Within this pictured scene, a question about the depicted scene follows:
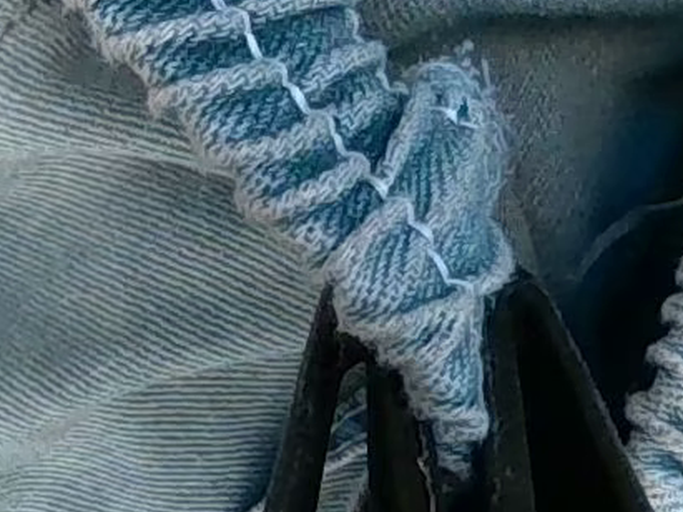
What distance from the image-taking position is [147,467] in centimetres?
14.6

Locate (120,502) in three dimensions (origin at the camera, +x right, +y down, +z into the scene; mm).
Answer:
(-31, 34, 148)

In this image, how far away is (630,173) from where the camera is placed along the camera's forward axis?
5.73 inches

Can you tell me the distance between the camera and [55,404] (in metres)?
0.145

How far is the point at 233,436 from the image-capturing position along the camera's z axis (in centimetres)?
14.2

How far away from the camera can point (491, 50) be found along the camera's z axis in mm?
136

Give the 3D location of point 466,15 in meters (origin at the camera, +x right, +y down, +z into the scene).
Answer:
(0.015, -0.029, 0.134)

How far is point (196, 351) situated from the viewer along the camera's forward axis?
0.140 meters

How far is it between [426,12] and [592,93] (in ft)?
0.083

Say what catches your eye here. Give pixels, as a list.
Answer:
- elastic waistband [419, 280]

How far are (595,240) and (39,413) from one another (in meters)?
0.078

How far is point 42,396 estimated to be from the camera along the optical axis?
14.5cm

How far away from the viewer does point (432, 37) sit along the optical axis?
0.134 meters
